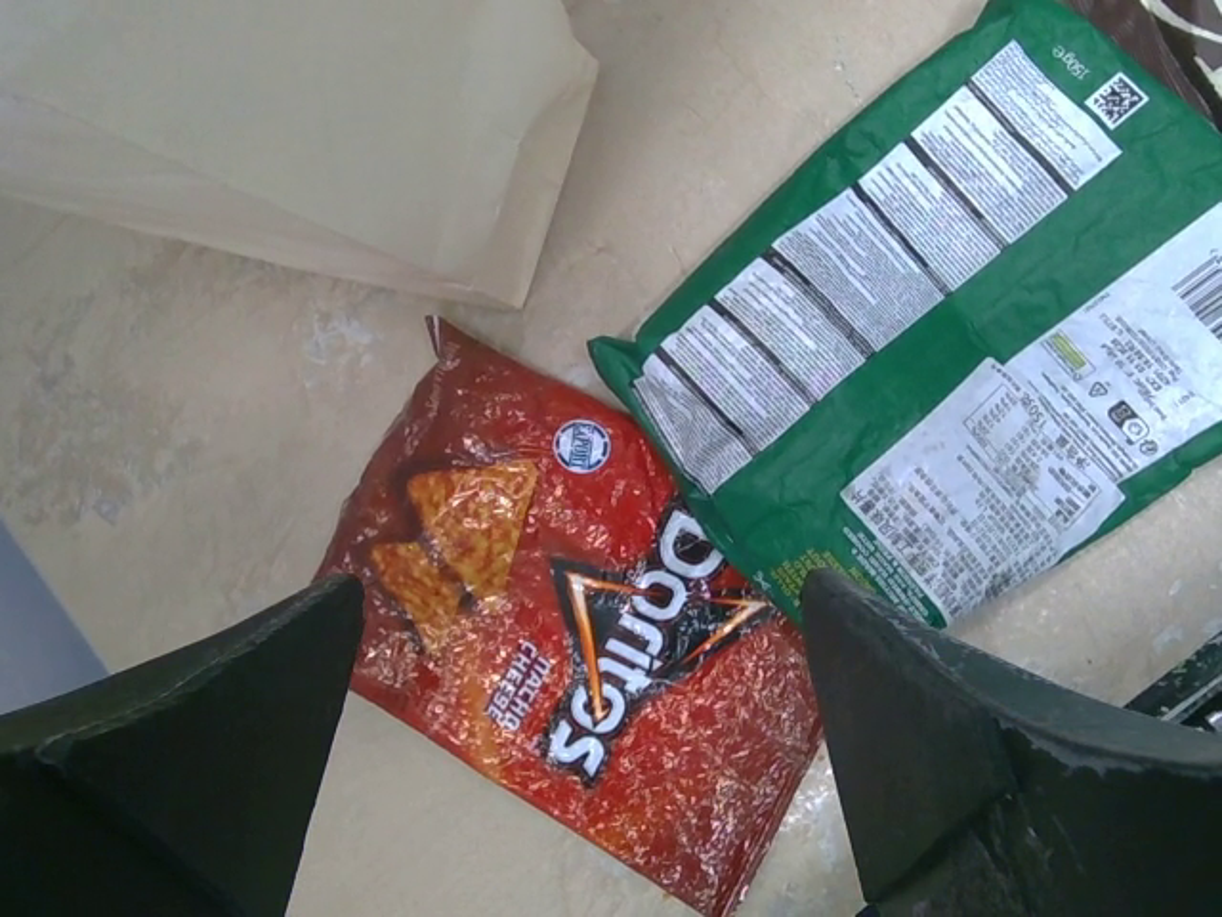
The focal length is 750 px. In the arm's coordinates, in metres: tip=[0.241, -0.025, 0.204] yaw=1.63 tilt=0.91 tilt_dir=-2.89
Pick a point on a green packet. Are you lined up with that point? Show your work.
Green packet: pixel (936, 363)
Where the gripper would land if lowered vertically: (691, 545)
Error right in the picture ≈ 0.099 m
Error up in the picture ≈ 0.073 m
Picture right, in the arm's axes = (cos(yaw), sin(yaw)) = (cos(1.63), sin(1.63)) = (-0.059, 0.998)
Picture up, in the arm's axes = (-sin(yaw), cos(yaw)) = (-0.998, -0.059)
Move = error right * picture right + error up * picture up = 0.099 * (-0.059, 0.998) + 0.073 * (-0.998, -0.059) = (-0.079, 0.094) m
Goal = tip + move = (0.241, -0.025) + (-0.079, 0.094) = (0.162, 0.069) m
Distance to move = sqrt((-0.079)^2 + 0.094^2) = 0.123 m
Lined up (within 0.02 m)? 0.123 >= 0.02, so no
